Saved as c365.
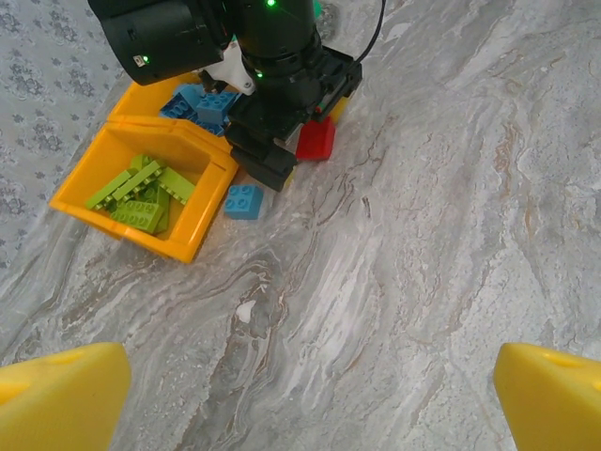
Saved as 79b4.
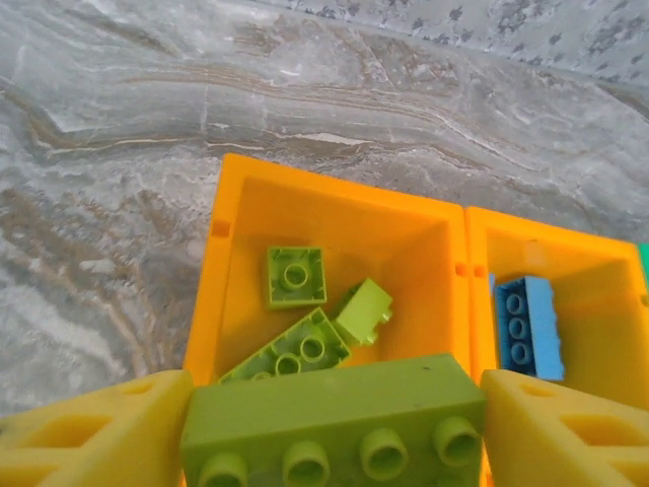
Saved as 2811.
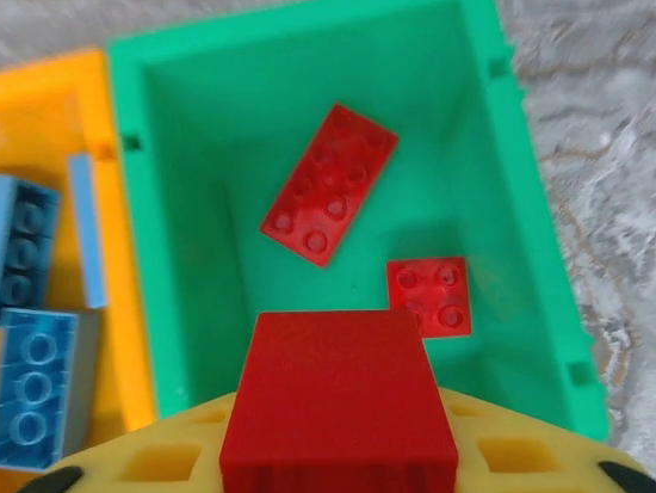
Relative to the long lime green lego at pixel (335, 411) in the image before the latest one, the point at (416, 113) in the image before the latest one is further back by 23.9 cm.
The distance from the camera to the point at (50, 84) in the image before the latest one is 23.3 cm.
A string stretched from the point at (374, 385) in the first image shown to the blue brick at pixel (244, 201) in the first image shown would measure 20.8 cm.
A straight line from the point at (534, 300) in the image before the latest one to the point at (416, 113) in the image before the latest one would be 16.8 cm long.
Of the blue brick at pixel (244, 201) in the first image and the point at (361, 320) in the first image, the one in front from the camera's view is the point at (361, 320) in the first image.
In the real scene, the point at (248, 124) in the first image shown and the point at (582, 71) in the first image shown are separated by 29.7 cm, point to point.
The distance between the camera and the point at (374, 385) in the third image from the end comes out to 27.3 cm.
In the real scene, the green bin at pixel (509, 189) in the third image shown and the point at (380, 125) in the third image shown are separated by 8.6 cm, point to point.
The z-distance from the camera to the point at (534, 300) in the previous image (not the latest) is 25.2 cm.
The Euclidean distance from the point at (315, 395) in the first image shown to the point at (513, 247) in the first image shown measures 19.0 cm.
